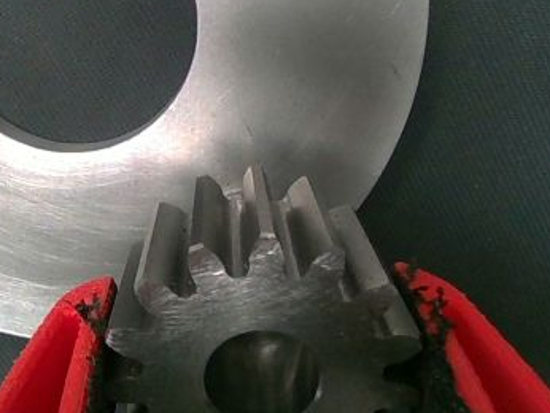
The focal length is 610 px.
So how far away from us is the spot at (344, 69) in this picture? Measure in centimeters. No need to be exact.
12 centimeters

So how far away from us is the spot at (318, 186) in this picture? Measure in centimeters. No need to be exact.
12 centimeters

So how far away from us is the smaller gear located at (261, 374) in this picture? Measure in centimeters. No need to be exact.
9 centimeters

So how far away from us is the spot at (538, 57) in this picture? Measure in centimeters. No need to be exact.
13 centimeters

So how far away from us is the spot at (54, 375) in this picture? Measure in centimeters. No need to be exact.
8 centimeters

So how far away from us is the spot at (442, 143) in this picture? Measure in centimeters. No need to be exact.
13 centimeters

